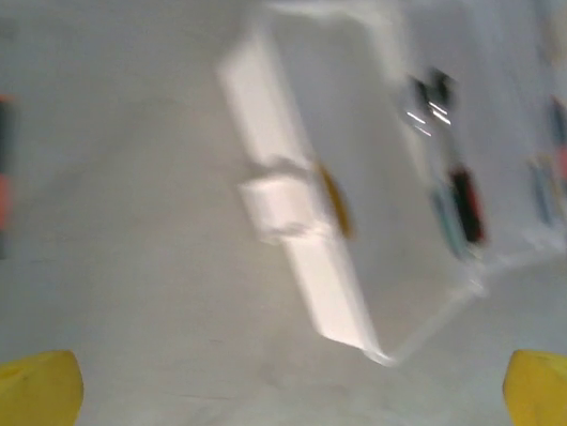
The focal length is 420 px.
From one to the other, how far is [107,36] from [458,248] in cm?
30.2

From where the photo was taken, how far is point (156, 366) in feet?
0.930

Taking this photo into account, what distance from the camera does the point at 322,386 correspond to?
0.354 m

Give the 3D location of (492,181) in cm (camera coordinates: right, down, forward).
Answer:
(18.4, -2.8, 36.5)

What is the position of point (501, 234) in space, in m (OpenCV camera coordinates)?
(0.190, 0.019, 0.362)

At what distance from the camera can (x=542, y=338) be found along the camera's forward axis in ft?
1.820

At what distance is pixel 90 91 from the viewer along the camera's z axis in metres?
0.278

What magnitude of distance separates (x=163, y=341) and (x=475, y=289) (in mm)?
243

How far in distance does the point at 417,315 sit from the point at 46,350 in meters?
0.271

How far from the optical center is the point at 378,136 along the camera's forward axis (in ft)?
1.358

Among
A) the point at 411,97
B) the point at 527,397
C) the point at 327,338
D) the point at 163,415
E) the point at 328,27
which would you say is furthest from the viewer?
the point at 328,27

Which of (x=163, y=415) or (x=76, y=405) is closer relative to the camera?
(x=76, y=405)

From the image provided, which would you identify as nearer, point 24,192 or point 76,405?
point 76,405

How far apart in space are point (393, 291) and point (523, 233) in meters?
0.128

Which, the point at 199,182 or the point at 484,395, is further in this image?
the point at 484,395

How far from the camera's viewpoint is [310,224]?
291 mm

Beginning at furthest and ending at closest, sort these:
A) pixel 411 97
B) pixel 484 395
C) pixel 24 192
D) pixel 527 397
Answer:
1. pixel 484 395
2. pixel 411 97
3. pixel 24 192
4. pixel 527 397

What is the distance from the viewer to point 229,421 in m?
0.307

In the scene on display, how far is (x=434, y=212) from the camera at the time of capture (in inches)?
13.29

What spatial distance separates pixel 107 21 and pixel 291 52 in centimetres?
14.8

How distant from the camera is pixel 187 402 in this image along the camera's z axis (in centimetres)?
29.2

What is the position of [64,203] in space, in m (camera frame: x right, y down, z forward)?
(-0.137, -0.006, 0.263)

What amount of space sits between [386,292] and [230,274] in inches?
6.42
